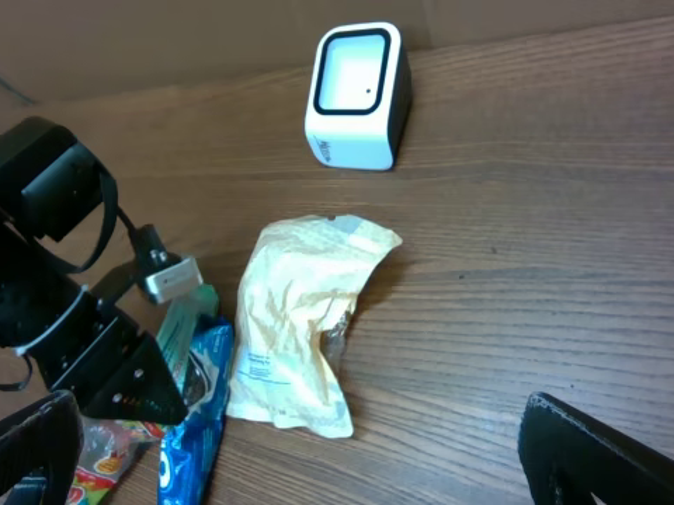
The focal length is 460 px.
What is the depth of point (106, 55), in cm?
71.4
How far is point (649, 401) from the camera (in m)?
0.306
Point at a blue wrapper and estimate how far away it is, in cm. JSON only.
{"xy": [191, 443], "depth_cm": 40.0}
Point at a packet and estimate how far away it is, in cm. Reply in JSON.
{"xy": [319, 254], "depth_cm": 39.9}
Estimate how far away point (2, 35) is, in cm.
75.1
